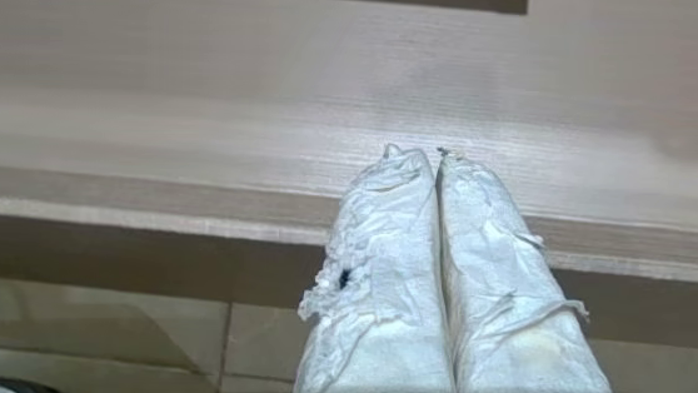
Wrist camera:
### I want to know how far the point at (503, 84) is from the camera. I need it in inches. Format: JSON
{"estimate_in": 18.5}

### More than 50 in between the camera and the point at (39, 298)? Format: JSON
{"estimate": false}

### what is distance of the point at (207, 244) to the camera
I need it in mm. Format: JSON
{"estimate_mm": 269}

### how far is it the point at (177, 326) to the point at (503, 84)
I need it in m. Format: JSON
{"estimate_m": 0.368}

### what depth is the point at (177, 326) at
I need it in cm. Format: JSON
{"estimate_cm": 69.1}

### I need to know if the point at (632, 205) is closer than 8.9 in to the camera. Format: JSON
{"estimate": false}

